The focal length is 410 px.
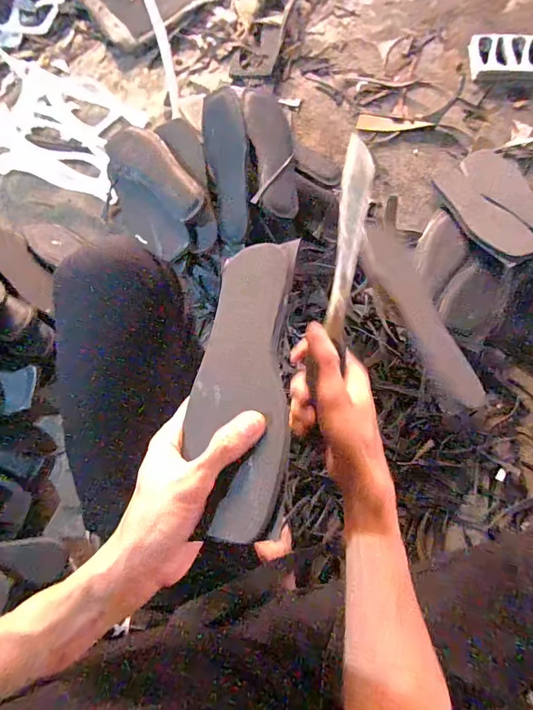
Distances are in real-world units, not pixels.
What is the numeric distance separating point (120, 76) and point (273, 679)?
3.487 ft

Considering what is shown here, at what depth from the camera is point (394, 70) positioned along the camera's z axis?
32.74 inches

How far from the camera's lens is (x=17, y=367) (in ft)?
2.07

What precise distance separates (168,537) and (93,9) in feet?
3.71

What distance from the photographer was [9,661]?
10.74 inches

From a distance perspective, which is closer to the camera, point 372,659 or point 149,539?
point 149,539

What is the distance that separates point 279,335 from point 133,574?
0.20m

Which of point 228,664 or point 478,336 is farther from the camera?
point 478,336

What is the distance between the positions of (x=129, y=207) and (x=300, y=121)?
1.241 feet

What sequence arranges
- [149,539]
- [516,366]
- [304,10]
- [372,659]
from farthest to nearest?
[304,10], [516,366], [372,659], [149,539]

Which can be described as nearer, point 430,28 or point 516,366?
point 516,366

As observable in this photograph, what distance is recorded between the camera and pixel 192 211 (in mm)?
666

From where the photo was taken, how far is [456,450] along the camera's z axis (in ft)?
2.15

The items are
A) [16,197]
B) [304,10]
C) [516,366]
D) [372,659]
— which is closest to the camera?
[372,659]

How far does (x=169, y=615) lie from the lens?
37.5 centimetres

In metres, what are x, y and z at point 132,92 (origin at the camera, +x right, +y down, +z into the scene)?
(-0.278, -0.545, 0.848)

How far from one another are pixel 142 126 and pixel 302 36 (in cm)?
38.7

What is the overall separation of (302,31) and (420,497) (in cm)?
94.2

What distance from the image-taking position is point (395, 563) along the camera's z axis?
13.36 inches

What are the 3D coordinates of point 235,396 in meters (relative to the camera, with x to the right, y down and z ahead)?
(-0.024, 0.032, 0.317)

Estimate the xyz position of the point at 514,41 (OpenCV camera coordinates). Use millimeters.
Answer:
(491, -623, 811)

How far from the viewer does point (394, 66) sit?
83.4cm

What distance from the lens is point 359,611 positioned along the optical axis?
348mm
